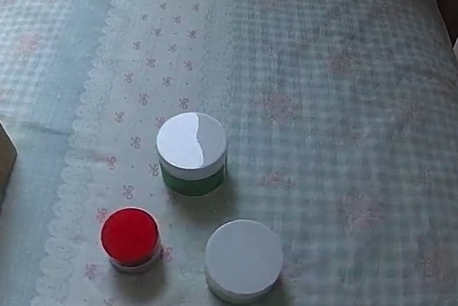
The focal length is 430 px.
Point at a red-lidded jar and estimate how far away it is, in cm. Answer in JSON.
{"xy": [129, 239], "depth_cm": 38.0}
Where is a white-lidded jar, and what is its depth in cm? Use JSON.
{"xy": [244, 260], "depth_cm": 36.4}
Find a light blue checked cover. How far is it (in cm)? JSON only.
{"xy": [326, 83], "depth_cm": 49.0}
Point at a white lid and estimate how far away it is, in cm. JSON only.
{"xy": [191, 154], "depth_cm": 39.7}
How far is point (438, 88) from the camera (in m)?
0.493
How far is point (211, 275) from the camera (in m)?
0.360
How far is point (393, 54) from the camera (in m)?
0.517
